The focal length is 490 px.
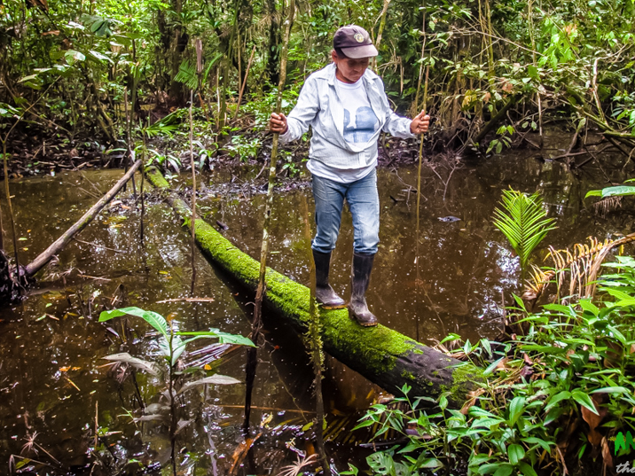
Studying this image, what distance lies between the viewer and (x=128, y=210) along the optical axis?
602 centimetres

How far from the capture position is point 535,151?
9190 millimetres

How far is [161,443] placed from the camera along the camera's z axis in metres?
2.43

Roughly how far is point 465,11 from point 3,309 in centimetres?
616

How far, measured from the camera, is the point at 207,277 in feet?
14.5

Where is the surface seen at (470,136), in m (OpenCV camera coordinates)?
(2.68, -1.79, 8.30)

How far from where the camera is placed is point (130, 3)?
316 inches

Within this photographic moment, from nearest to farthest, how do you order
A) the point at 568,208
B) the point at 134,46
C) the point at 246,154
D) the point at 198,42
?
the point at 198,42 < the point at 134,46 < the point at 568,208 < the point at 246,154

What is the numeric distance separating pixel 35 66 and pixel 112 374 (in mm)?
6145

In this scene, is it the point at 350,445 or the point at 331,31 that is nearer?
the point at 350,445

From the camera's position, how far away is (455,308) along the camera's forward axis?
3789mm

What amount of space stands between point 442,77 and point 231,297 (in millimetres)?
5951

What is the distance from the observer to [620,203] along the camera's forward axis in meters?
5.96

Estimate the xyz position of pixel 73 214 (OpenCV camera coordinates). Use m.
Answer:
(-2.86, -0.29, 5.93)

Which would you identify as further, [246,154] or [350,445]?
[246,154]

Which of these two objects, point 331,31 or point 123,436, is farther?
point 331,31

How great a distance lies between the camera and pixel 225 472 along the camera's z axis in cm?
226

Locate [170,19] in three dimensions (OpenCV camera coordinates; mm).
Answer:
(-3088, -4649, 10463)

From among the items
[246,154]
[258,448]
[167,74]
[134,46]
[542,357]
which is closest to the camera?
[542,357]

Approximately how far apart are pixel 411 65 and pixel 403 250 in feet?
17.3

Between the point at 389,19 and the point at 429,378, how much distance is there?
8.00m

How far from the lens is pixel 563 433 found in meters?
1.63

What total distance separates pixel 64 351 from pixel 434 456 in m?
2.44
